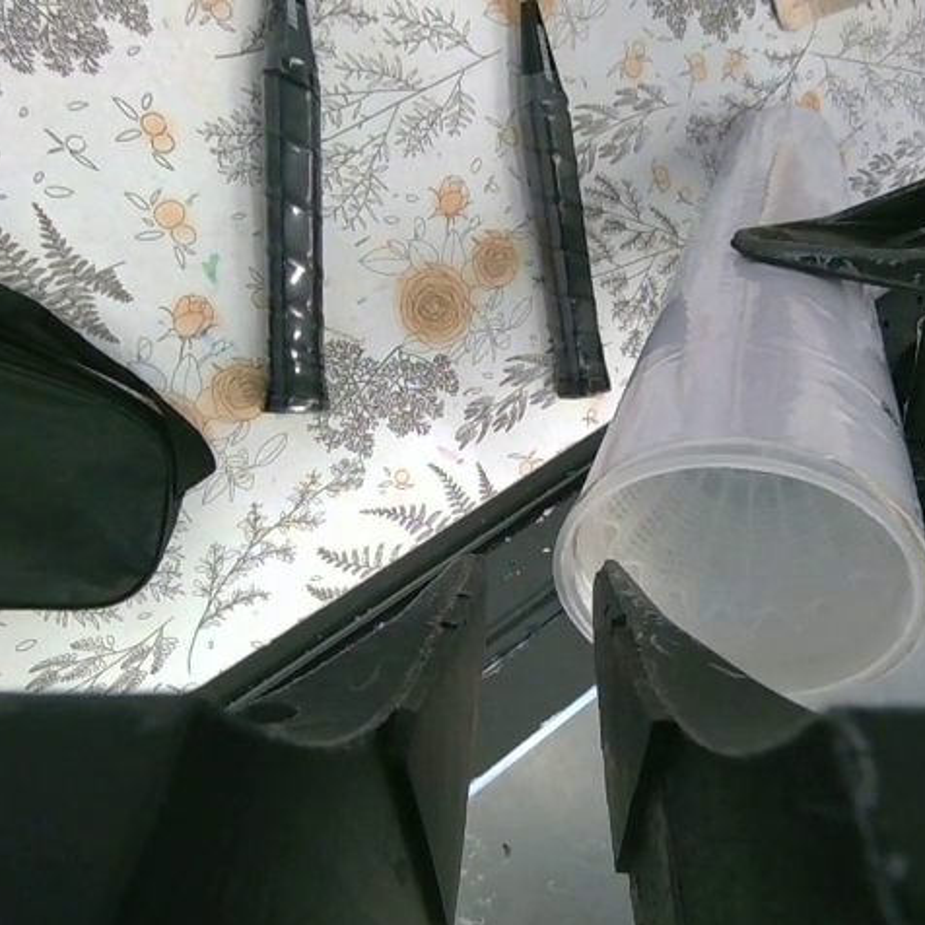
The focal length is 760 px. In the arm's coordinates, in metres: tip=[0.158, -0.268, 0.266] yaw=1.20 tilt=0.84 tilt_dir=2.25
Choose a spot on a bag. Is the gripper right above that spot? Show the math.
Bag: pixel (59, 467)
Going straight down, the gripper lands at: (537, 571)
Error right in the picture ≈ -0.094 m
Error up in the picture ≈ -0.007 m, ignoring height (the point only appears above the landing spot because of the viewpoint)
Picture right, in the arm's axes = (cos(yaw), sin(yaw)) = (cos(1.20), sin(1.20)) = (0.362, 0.932)
Picture up, in the arm's axes = (-sin(yaw), cos(yaw)) = (-0.932, 0.362)
Move = error right × picture right + error up × picture up = -0.094 × (0.362, 0.932) + (-0.007) × (-0.932, 0.362) = (-0.028, -0.090) m
New position = tip + move = (0.158, -0.268) + (-0.028, -0.090) = (0.130, -0.358) m
Distance to move = √((-0.028)² + (-0.090)²) = 0.094 m
Lined up (within 0.02 m)? 0.094 ≥ 0.02, so no
